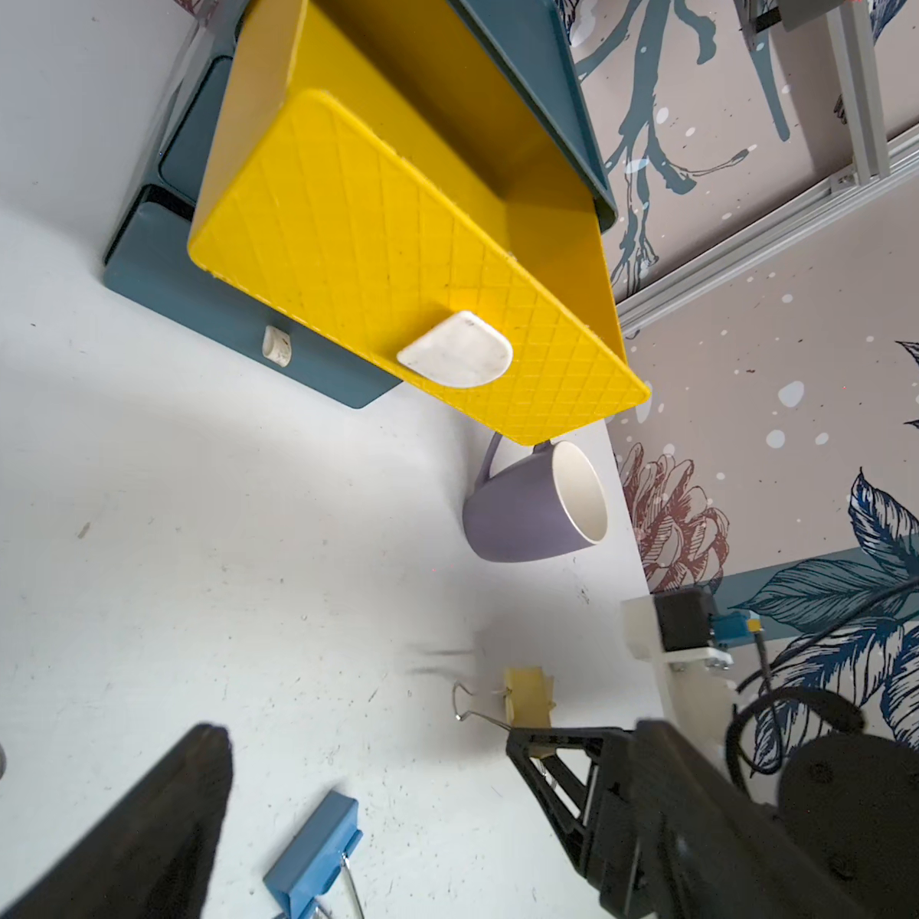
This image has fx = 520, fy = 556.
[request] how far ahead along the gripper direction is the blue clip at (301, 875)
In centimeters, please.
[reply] 7.1 cm
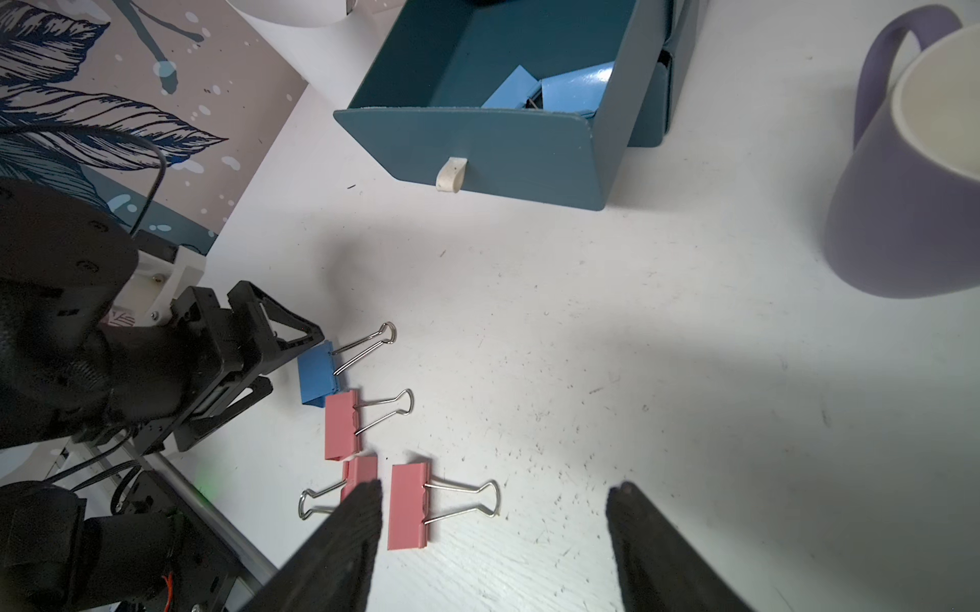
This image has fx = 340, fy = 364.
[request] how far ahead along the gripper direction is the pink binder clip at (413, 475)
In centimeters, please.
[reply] 11.2 cm
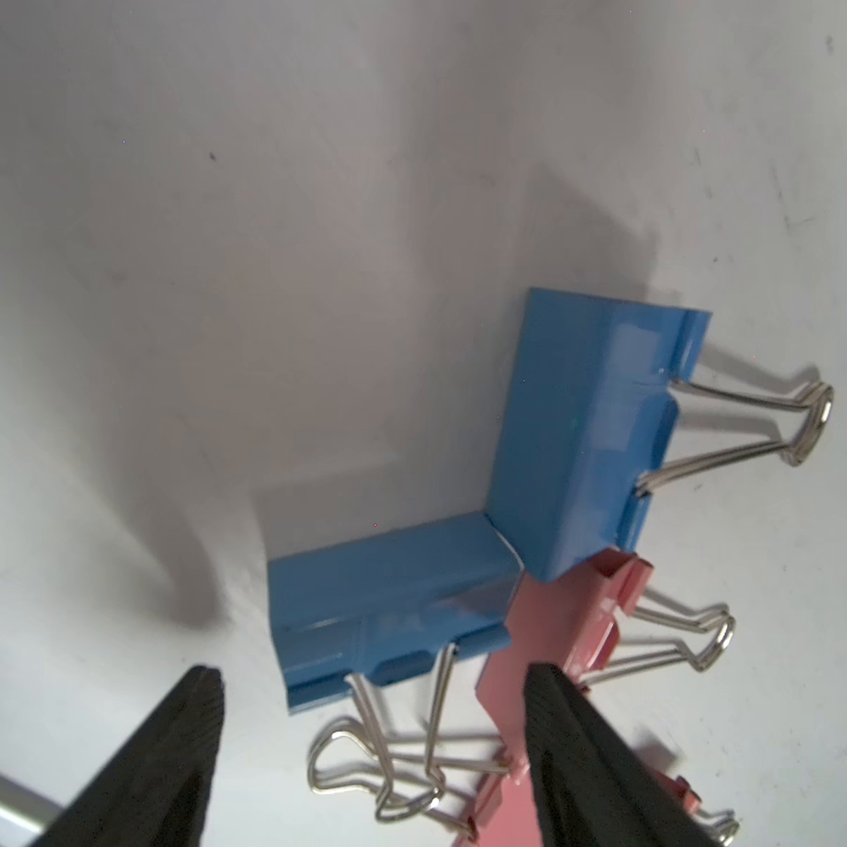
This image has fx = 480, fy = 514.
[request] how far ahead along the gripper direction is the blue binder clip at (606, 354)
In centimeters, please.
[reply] 1.5 cm
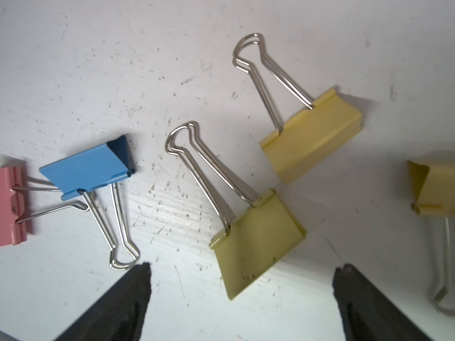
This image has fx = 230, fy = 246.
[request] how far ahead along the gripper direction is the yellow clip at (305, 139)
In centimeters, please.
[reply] 4.9 cm
